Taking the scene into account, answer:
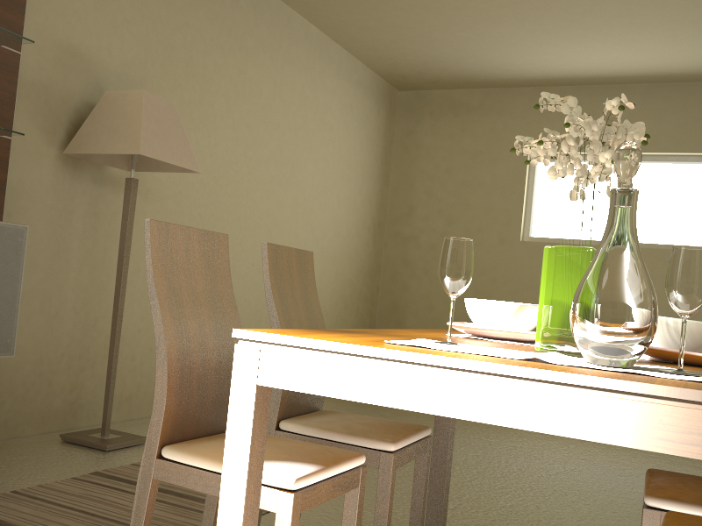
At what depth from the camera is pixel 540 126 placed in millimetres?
7390

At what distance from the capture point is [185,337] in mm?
1940

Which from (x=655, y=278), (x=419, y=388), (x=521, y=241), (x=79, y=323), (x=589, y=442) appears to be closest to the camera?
(x=419, y=388)

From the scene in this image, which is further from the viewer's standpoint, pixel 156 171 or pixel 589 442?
pixel 589 442

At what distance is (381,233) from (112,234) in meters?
3.92

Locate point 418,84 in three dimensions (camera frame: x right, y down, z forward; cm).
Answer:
(66, -175, 771)

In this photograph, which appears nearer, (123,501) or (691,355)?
(691,355)

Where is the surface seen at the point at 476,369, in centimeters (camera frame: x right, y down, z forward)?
(21, 18, 132)

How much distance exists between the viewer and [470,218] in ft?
24.9

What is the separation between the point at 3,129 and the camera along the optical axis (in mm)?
3229

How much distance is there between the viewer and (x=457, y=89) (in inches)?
305

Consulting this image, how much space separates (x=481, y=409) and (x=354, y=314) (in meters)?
6.11

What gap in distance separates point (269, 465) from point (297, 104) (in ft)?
15.4

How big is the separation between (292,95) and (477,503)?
3616mm

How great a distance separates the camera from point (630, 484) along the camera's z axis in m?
4.30

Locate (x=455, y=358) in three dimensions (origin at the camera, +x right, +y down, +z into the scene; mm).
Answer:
(179, 163, 1336)

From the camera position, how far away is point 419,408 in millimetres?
1363

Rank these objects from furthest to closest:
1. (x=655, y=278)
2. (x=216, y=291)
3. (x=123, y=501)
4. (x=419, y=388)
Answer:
(x=655, y=278), (x=123, y=501), (x=216, y=291), (x=419, y=388)

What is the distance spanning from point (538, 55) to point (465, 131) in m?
1.30

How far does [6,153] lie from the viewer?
3.56m

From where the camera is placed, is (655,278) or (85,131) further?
(655,278)

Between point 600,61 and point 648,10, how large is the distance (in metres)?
1.15

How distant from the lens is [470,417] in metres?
1.32
